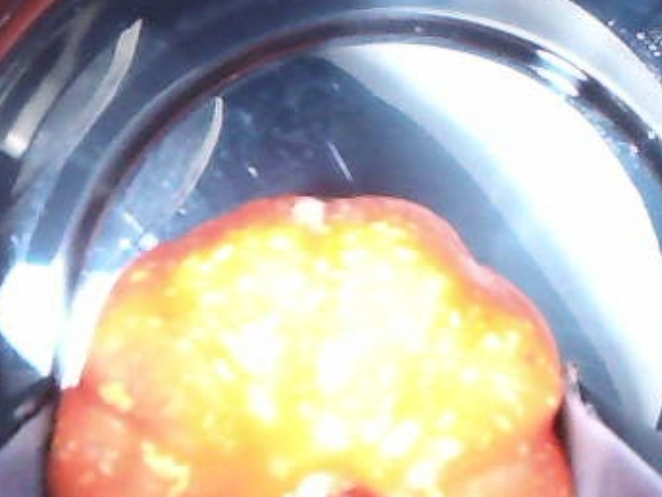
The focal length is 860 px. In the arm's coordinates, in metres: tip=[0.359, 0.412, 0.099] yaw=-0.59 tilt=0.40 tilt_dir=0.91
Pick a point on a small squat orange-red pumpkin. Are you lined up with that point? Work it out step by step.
Small squat orange-red pumpkin: at (314, 411)
Going straight down, the gripper lands at: (309, 399)
Error right in the picture ≈ -0.001 m
Error up in the picture ≈ 0.003 m
Picture right, in the arm's axes = (cos(yaw), sin(yaw)) = (cos(-0.59), sin(-0.59)) = (0.831, -0.556)
Picture up, in the arm's axes = (-sin(yaw), cos(yaw)) = (0.556, 0.831)
Move = error right * picture right + error up * picture up = -0.001 * (0.831, -0.556) + 0.003 * (0.556, 0.831) = (0.001, 0.003) m
Goal = tip + move = (0.359, 0.412) + (0.001, 0.003) = (0.360, 0.415) m
Length of the move = sqrt(0.001^2 + 0.003^2) = 0.003 m
Lined up (within 0.02 m)? 0.003 < 0.02, so yes
